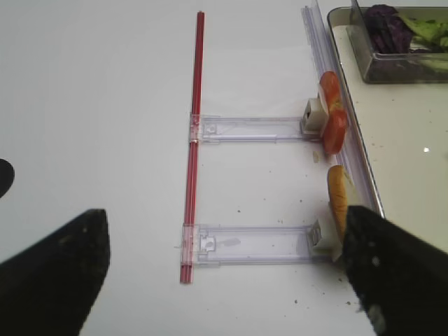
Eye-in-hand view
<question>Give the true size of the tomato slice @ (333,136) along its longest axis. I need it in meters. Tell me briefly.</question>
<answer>close to 0.048 m</answer>
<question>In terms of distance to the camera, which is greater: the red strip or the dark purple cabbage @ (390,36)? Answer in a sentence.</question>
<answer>The dark purple cabbage is further.</answer>
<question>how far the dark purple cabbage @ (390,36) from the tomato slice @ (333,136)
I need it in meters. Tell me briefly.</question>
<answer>Around 0.208 m.</answer>
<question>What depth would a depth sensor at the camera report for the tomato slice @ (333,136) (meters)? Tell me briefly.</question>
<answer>Somewhere near 0.348 m.</answer>
